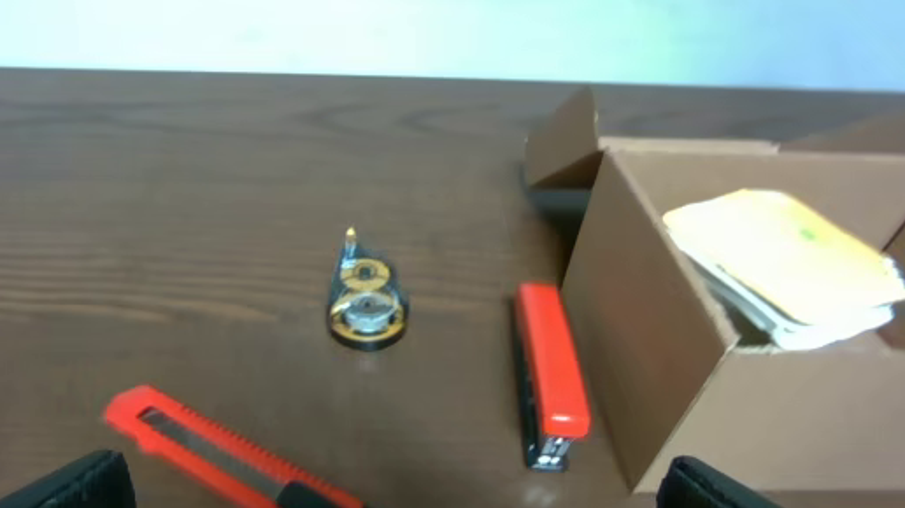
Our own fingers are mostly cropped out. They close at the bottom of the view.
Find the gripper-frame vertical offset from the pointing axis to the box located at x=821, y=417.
down: 68 mm
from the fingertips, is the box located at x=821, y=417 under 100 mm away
no
